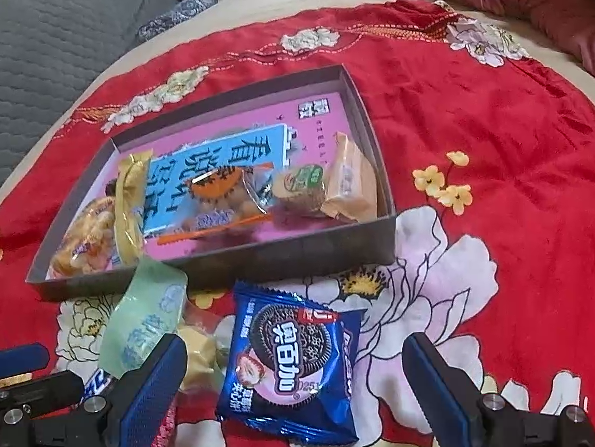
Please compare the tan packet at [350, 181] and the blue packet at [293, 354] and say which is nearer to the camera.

the blue packet

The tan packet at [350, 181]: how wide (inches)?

1.2 in

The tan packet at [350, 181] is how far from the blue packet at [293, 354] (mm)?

96 mm

